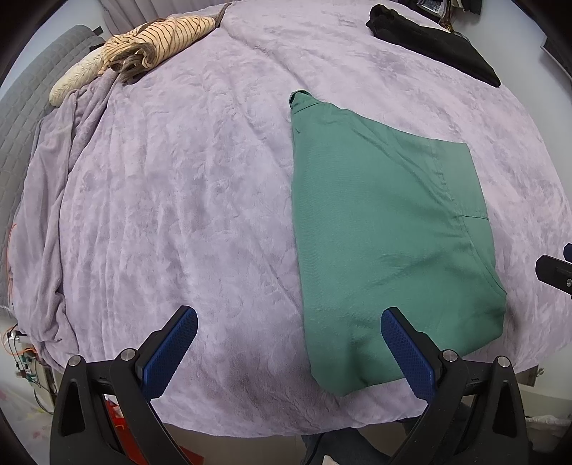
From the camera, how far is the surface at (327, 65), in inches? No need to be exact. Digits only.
14
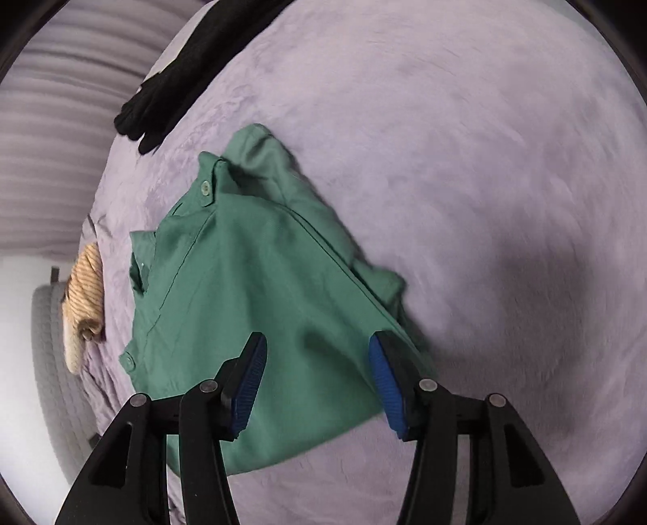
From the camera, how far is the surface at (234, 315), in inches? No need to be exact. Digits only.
7
